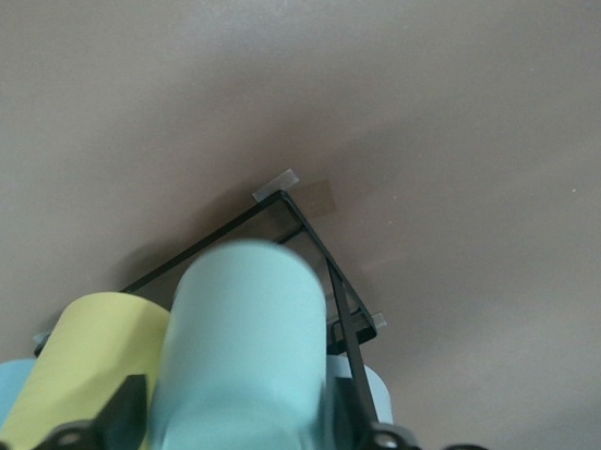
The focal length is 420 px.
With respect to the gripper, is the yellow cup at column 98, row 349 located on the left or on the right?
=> left
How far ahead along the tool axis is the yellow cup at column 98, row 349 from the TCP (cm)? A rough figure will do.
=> 3
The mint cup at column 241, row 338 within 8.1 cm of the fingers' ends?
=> Yes.
